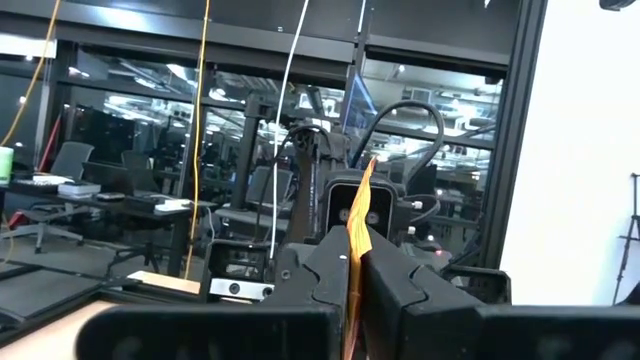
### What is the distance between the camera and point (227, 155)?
3.31 metres

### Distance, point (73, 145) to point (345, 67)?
2.67 metres

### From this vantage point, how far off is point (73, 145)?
3.00 metres

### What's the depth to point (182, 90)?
3.36 metres

